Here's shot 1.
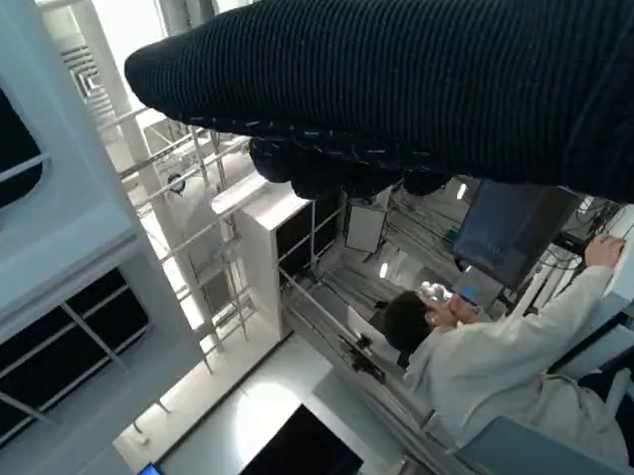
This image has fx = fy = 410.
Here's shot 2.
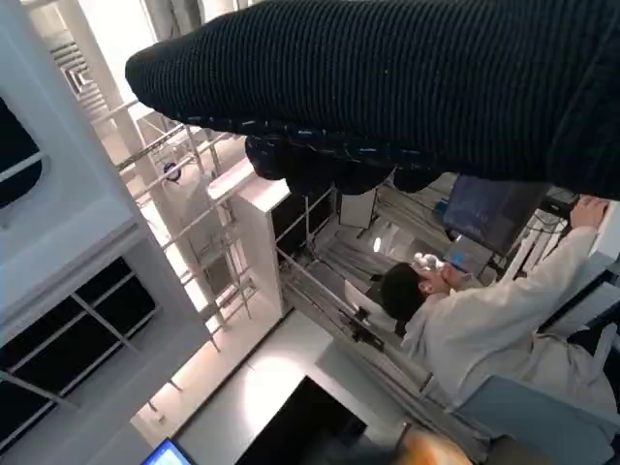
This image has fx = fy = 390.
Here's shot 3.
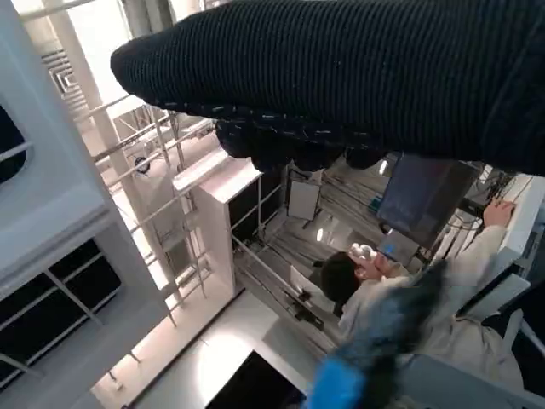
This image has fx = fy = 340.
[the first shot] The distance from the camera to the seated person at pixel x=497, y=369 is 0.979 m.
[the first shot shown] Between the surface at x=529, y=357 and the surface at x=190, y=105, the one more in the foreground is the surface at x=190, y=105.
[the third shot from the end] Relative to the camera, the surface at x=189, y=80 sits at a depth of 0.084 m.
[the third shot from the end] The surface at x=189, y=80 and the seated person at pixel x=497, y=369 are 1.068 m apart.
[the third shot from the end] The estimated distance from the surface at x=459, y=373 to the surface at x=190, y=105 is 1.067 m.
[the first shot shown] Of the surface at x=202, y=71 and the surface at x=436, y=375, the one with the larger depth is the surface at x=436, y=375.
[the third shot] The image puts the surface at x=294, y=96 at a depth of 0.069 m.
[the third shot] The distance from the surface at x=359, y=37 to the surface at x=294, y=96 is 0.016 m.
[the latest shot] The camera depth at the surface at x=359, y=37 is 0.060 m.
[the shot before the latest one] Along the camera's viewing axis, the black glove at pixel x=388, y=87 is 0.063 m out.
